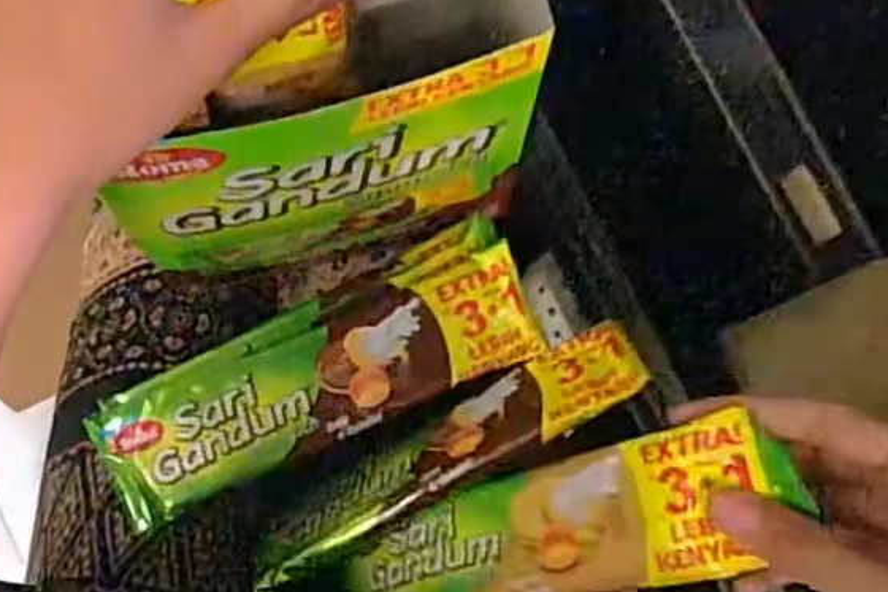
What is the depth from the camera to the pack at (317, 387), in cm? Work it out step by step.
Edge pixels: (107, 477), (521, 286)
True span across the view ≈ 19.1 cm
Span in pixels = √((521 − 107)² + (477 − 286)²) = 456 px
Focal length ≈ 910 px
Distance from the camera = focal length × true span ÷ span in pixels = 910 × 19.1 ÷ 456 = 38.1 cm
